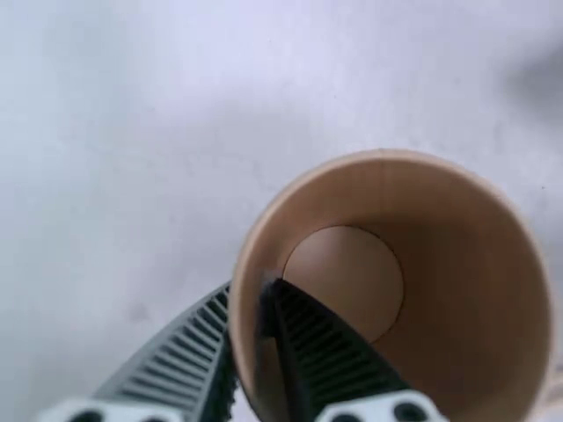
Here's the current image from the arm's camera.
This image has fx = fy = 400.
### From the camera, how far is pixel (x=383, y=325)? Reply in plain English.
14.9 cm, roughly.

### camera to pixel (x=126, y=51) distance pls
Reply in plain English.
18.1 cm or so.

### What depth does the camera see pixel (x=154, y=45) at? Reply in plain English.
Its depth is about 18.0 cm.

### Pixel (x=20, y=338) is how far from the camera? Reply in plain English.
Somewhere near 17.8 cm.

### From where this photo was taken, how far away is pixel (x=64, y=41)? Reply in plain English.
About 18.4 cm.

